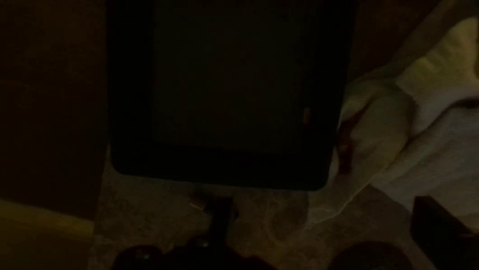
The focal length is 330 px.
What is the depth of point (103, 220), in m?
0.325
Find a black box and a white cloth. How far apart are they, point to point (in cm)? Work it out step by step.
Black box: at (223, 170), depth ~ 27.2 cm
White cloth: at (464, 131), depth ~ 24.8 cm
Offset across the image ~ 18.4 cm
Depth offset = 27.2 - 24.8 = 2.4 cm
Straight-line distance = sqrt(offset across the image**2 + depth offset**2) = sqrt(18.4**2 + 2.4**2) = 18.6 cm
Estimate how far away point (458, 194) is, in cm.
29.7
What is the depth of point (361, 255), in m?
0.337
